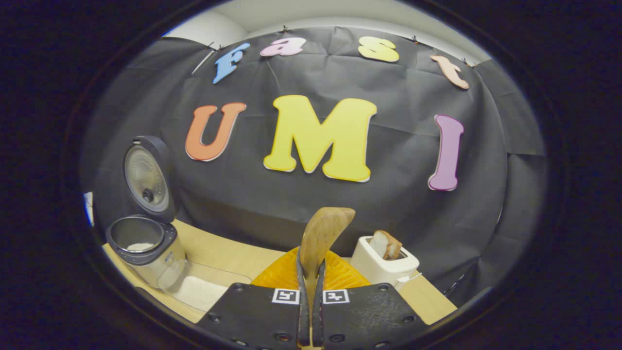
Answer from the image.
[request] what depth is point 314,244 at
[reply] Roughly 11 cm from the viewpoint.
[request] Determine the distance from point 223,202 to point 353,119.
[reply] Around 58 cm.
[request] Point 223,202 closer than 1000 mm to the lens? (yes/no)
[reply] yes
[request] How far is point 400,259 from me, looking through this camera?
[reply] About 32 cm.
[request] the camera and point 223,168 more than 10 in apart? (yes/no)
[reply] yes
